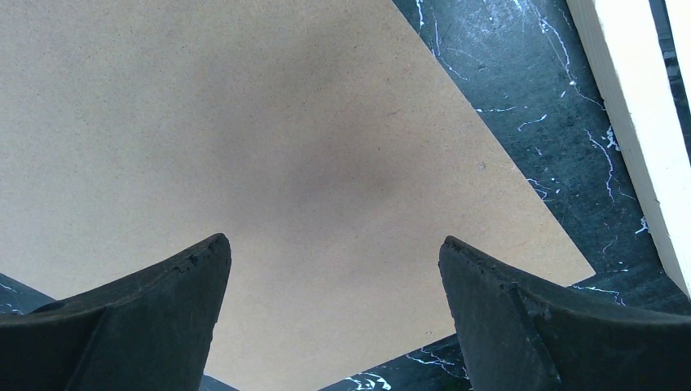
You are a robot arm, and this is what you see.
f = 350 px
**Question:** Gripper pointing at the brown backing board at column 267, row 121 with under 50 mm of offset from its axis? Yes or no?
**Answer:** yes

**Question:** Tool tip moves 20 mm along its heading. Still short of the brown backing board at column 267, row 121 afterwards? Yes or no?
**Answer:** yes

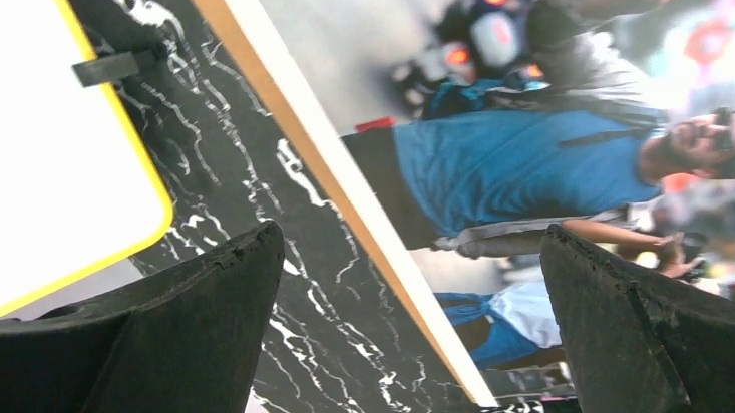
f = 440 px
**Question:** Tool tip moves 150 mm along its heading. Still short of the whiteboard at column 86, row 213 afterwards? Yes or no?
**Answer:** no

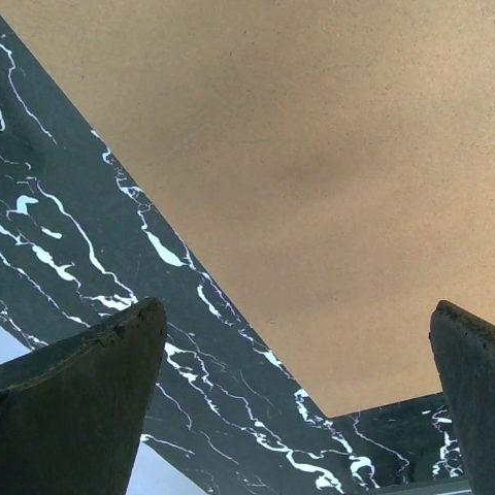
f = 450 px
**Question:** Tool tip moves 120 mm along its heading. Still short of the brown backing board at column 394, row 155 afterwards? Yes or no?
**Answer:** no

